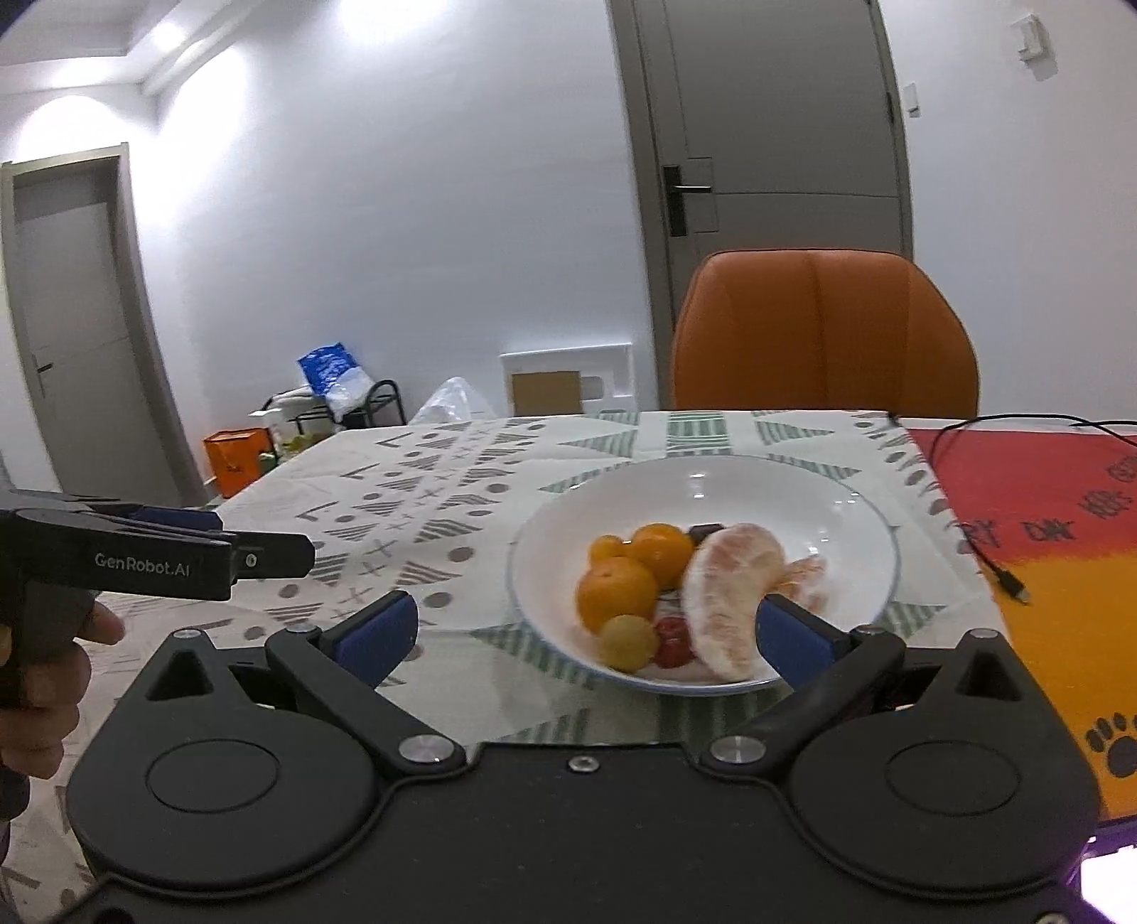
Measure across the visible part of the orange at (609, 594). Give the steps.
Physical span ≈ 3.9 cm
Edge pixels: (576, 602), (656, 583)
Apparent span = √((656 - 576)² + (602 - 583)²) = 82 px
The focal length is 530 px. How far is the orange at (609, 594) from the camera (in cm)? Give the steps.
Distance from the camera = focal length · physical span / apparent span = 530 · 3.9 / 82 = 25.2 cm
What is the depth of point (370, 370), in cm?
197.2
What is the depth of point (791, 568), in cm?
25.6
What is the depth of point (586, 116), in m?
1.413
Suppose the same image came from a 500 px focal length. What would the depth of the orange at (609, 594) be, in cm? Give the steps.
Distance from the camera = focal length · physical span / apparent span = 500 · 3.9 / 82 = 23.8 cm
